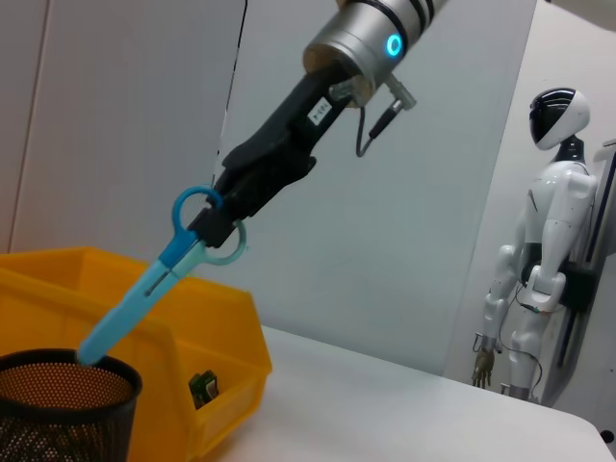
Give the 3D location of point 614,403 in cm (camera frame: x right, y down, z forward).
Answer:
(101.5, 55.4, 191.9)

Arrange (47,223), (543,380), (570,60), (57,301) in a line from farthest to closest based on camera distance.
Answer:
(570,60) > (543,380) > (47,223) > (57,301)

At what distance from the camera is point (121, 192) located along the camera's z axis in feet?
2.194

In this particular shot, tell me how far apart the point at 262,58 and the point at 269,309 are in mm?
373

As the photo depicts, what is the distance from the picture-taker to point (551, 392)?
6.428ft

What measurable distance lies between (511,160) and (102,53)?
6.726ft

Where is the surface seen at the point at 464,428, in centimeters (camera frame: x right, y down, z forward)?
(17.7, 21.3, 64.3)

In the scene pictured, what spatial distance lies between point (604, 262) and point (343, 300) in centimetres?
139.4

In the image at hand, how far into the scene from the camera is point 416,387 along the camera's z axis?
74.2 centimetres

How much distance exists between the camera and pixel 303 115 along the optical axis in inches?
15.84

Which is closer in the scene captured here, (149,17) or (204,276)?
(149,17)

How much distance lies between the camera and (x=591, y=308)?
1.917m

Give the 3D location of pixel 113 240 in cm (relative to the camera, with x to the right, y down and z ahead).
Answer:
(-21.6, 0.8, 67.7)

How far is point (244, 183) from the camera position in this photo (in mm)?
394

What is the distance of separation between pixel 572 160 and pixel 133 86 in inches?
66.91

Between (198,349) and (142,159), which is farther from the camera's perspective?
(142,159)

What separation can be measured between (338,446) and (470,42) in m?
0.550

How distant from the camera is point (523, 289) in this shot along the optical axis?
1.802 metres

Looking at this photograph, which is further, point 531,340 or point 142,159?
point 531,340

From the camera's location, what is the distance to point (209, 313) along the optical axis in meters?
0.533

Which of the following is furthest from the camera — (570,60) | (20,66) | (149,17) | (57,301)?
(570,60)

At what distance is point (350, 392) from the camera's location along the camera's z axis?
67.8cm

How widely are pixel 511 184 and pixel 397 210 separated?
66.56 inches
